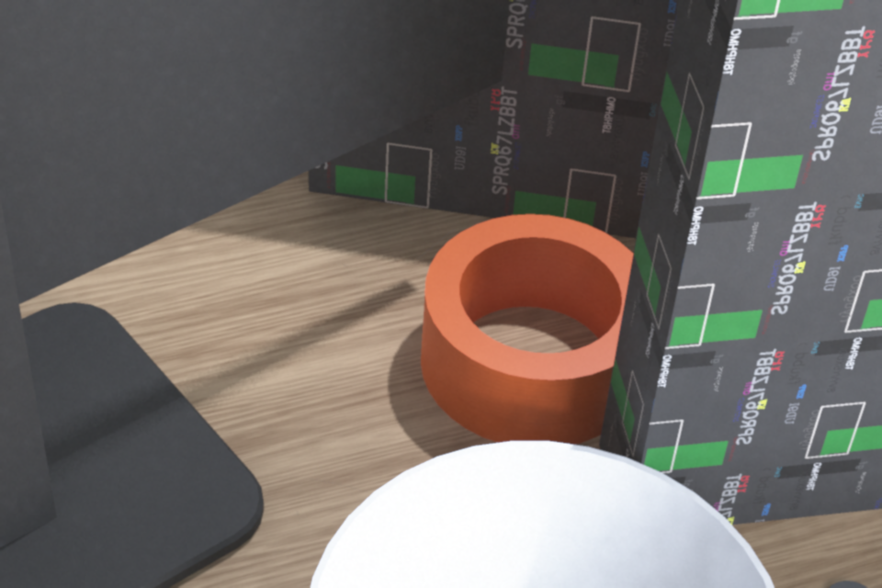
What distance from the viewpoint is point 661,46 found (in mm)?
816

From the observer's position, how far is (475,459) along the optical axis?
0.73 meters

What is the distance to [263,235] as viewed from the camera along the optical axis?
89.2 cm

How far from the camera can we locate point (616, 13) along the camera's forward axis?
0.81 m

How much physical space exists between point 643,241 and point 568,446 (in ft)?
0.32

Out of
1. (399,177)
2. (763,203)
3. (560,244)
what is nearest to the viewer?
(763,203)

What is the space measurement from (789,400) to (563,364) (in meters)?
0.11

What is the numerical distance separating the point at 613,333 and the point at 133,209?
8.93 inches

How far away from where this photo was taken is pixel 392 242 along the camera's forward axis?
89.3 cm

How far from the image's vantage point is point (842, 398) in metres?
0.72

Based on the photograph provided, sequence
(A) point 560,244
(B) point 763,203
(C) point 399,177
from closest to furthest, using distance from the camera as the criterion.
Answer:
(B) point 763,203
(A) point 560,244
(C) point 399,177

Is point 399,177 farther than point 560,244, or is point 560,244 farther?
point 399,177

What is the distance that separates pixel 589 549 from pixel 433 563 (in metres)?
0.07

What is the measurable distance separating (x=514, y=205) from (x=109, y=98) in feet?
0.97

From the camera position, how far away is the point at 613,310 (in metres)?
0.83

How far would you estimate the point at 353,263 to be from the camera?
34.69 inches

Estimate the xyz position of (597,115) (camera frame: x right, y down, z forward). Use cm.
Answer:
(7.7, -8.8, 85.0)

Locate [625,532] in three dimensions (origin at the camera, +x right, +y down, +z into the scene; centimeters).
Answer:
(7.8, 10.1, 73.5)

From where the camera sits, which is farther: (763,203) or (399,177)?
(399,177)

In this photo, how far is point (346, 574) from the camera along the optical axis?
698 mm

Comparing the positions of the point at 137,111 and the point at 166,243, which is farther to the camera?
the point at 166,243

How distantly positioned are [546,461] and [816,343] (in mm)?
125

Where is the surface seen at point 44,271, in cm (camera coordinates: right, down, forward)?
(-15.8, -0.9, 69.1)
